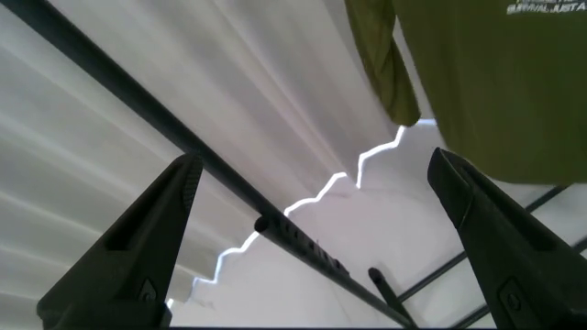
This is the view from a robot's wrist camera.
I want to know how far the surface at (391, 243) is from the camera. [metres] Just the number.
1.049
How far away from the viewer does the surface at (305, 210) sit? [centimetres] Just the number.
133.9
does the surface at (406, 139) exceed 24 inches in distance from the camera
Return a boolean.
true
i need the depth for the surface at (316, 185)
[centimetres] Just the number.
133.1
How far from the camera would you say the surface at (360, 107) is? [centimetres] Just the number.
115.8
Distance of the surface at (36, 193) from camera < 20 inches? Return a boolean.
false
